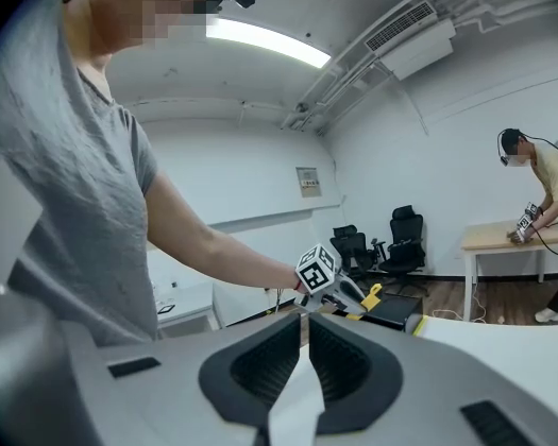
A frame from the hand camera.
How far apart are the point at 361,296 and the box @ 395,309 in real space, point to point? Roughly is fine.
Around 16 cm
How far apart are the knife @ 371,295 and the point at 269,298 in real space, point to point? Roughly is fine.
Around 209 cm
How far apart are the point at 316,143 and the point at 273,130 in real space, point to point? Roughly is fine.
Around 87 cm
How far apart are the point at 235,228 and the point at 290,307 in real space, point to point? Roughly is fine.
Around 137 cm
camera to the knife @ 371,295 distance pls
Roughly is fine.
Around 30 cm
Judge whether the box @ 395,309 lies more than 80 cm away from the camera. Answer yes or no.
No
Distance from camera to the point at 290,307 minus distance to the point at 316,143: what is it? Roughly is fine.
Around -69 cm
